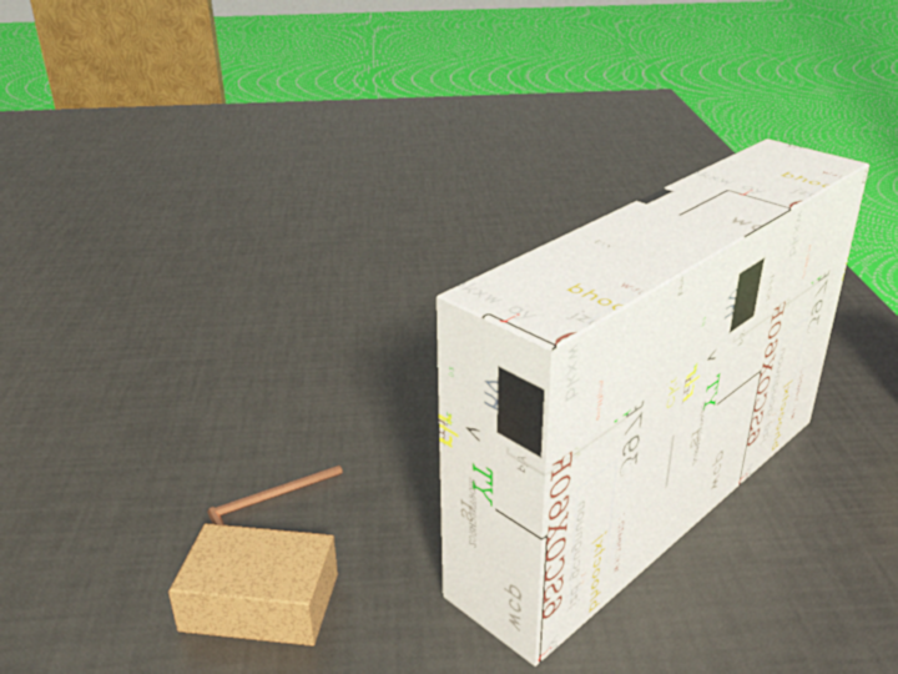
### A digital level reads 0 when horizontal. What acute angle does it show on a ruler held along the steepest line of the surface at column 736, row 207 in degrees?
0

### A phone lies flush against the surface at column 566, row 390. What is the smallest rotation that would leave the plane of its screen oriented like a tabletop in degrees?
90

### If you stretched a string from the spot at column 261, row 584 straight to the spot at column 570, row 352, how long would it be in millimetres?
184

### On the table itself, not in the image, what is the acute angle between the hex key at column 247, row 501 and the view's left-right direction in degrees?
29

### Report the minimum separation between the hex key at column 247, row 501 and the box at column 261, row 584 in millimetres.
11

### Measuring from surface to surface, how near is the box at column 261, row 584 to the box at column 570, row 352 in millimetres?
54

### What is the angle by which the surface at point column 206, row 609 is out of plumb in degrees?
0

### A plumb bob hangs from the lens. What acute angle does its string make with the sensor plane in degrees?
31

